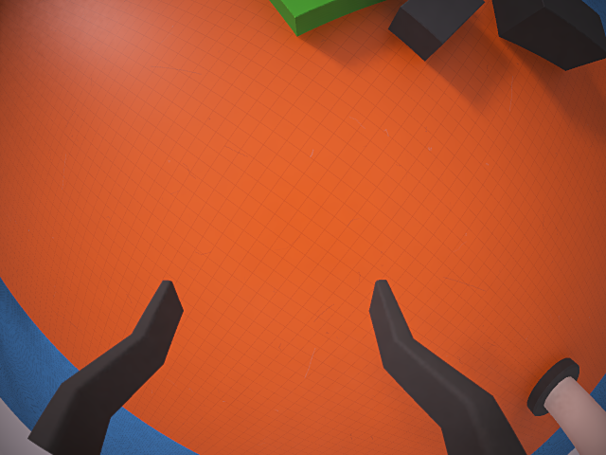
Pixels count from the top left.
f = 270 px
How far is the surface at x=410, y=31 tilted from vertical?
approx. 0°
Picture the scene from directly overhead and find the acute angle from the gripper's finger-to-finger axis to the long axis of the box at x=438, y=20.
approx. 47°
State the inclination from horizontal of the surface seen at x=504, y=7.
approx. 90°
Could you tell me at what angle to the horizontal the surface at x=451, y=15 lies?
approx. 0°
